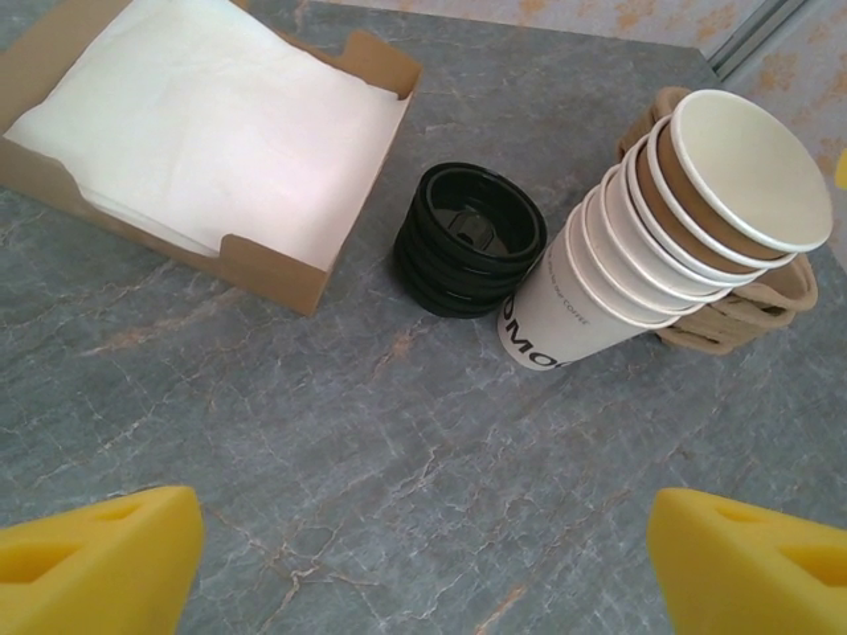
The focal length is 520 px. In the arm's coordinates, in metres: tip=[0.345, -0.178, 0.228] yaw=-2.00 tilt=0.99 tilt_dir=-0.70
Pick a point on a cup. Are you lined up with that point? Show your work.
Cup: pixel (755, 175)
Going straight down, the gripper lands at: (272, 563)
Error right in the image ≈ 0.186 m
Error up in the image ≈ 0.166 m
Image right, in the arm's axes = (cos(yaw), sin(yaw)) = (cos(-2.00), sin(-2.00)) = (-0.416, -0.909)
Image up, in the arm's axes = (-sin(yaw), cos(yaw)) = (0.909, -0.416)
Move = error right · image right + error up · image up = 0.186 · (-0.416, -0.909) + 0.166 · (0.909, -0.416) = (0.074, -0.238) m
Goal = tip + move = (0.345, -0.178) + (0.074, -0.238) = (0.419, -0.416) m
Distance to move = √(0.074² + (-0.238)²) = 0.249 m
Lined up (within 0.02 m)? 0.249 ≥ 0.02, so no
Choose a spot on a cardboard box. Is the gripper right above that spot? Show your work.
Cardboard box: pixel (48, 49)
Going straight down, the gripper lands at: (272, 563)
Error right in the image ≈ -0.171 m
Error up in the image ≈ 0.272 m
Image right, in the arm's axes = (cos(yaw), sin(yaw)) = (cos(-2.00), sin(-2.00)) = (-0.416, -0.909)
Image up, in the arm's axes = (-sin(yaw), cos(yaw)) = (0.909, -0.416)
Move = error right · image right + error up · image up = -0.171 · (-0.416, -0.909) + 0.272 · (0.909, -0.416) = (0.318, 0.042) m
Goal = tip + move = (0.345, -0.178) + (0.318, 0.042) = (0.663, -0.136) m
Distance to move = √(0.318² + 0.042²) = 0.321 m
Lined up (within 0.02 m)? 0.321 ≥ 0.02, so no
